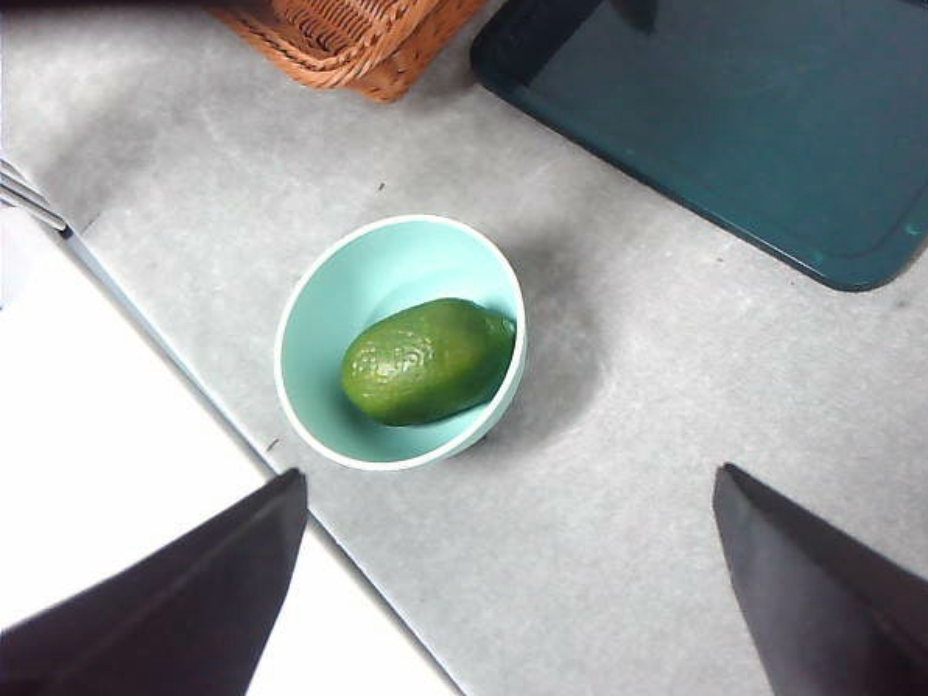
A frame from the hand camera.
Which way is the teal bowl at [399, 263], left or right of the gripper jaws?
left
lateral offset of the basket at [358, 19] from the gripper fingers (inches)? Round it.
left: 4 in
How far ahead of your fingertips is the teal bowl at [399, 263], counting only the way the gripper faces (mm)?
238 mm
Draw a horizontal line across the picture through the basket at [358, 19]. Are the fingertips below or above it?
below
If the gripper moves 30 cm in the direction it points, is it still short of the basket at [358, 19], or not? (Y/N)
Y
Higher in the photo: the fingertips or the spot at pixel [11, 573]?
the fingertips
